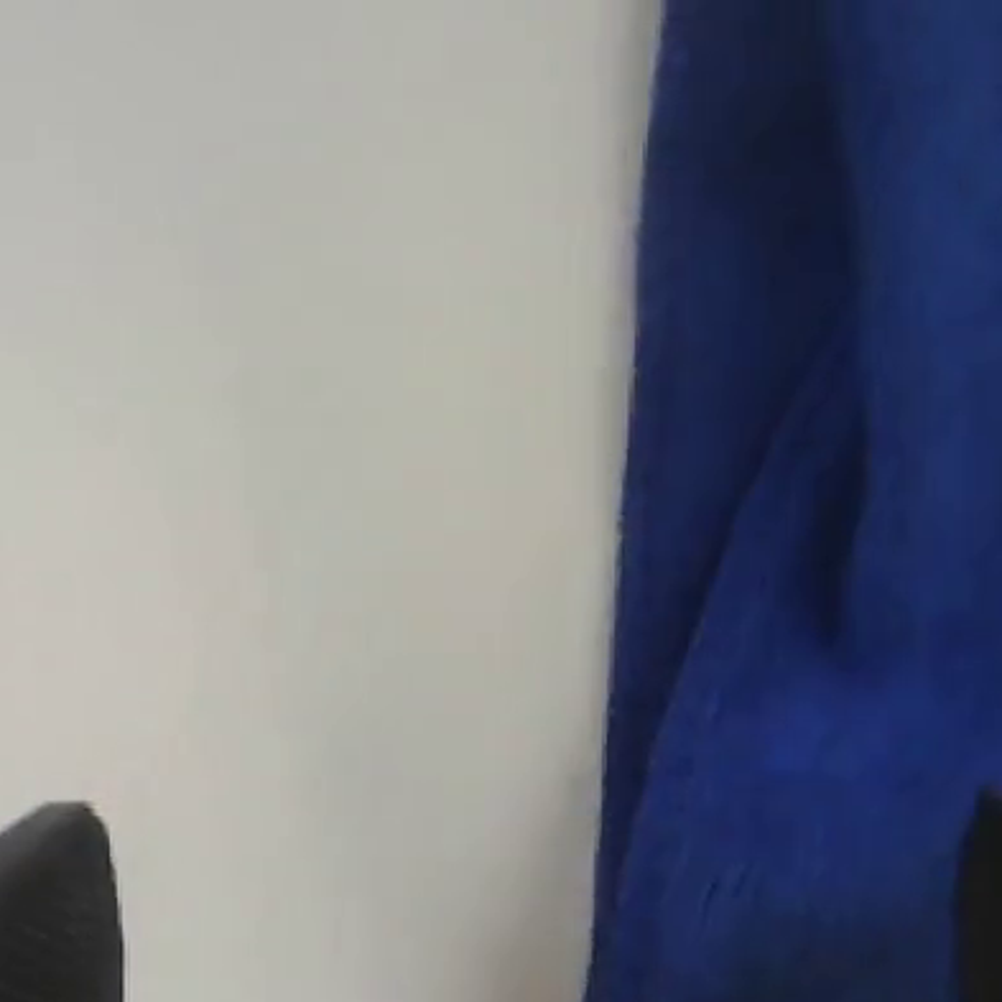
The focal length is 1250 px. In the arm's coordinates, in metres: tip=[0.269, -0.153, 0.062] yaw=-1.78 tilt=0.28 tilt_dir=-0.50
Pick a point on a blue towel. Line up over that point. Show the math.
Blue towel: pixel (980, 503)
Going straight down, the gripper lands at: (497, 739)
Gap right in the image ≈ 0.057 m
Gap up in the image ≈ 0.035 m
Image right, in the arm's axes = (cos(yaw), sin(yaw)) = (cos(-1.78), sin(-1.78)) = (-0.208, -0.978)
Image up, in the arm's axes = (-sin(yaw), cos(yaw)) = (0.978, -0.208)
Move = gap right × image right + gap up × image up = 0.057 × (-0.208, -0.978) + 0.035 × (0.978, -0.208) = (0.022, -0.063) m
Target = tip + move = (0.269, -0.153) + (0.022, -0.063) = (0.291, -0.216) m
Distance to move = √(0.022² + (-0.063)²) = 0.067 m
Lined up to begin with (within 0.02 m)? 0.067 ≥ 0.02, so no
